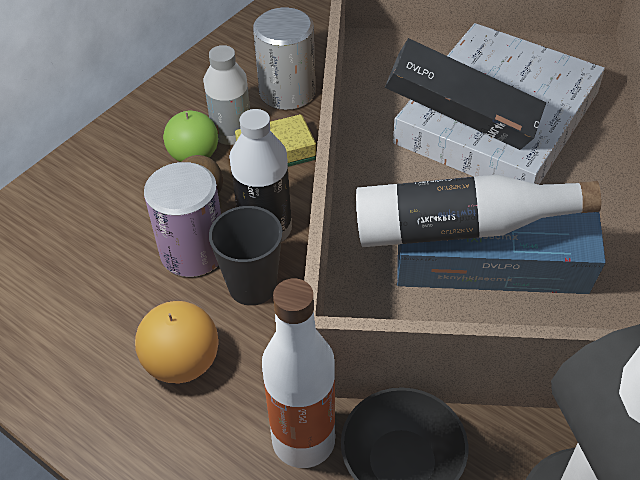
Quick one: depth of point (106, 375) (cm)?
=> 87.0 centimeters
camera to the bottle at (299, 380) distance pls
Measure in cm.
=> 69.0 centimeters
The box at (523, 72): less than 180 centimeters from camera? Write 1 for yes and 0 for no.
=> 1
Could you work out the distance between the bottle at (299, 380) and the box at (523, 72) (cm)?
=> 57.9 centimeters
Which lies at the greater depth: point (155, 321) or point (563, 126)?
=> point (563, 126)
